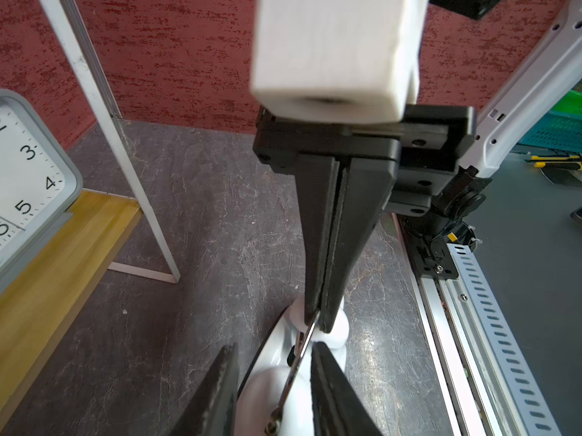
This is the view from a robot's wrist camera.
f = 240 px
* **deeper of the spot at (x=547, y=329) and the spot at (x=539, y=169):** The spot at (x=539, y=169).
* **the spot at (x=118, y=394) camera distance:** 11 inches.
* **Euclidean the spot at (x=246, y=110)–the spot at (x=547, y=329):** 28 inches.
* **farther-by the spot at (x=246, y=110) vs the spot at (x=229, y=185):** 6 inches.
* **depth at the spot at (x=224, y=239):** 17 inches.
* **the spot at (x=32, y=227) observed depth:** 8 inches.
